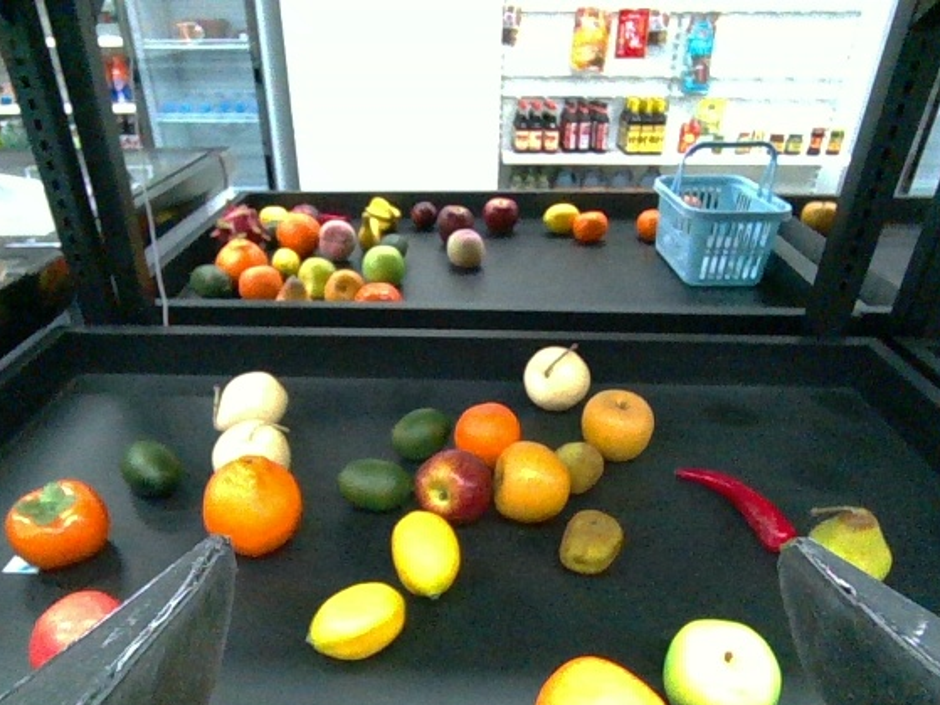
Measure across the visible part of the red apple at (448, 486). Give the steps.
Physical size ≈ 8.3 cm
Edges: (414, 486), (491, 486)
Apparent size = 491 - 414 = 77 px
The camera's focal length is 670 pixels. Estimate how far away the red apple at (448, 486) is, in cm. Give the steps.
Distance from the camera = focal length * physical size / apparent size = 670 * 8.3 / 77 = 72.2 cm
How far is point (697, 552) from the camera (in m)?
0.699
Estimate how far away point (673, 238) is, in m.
1.538
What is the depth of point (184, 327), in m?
1.016
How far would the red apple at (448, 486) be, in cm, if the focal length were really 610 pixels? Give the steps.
Distance from the camera = focal length * physical size / apparent size = 610 * 8.3 / 77 = 65.8 cm
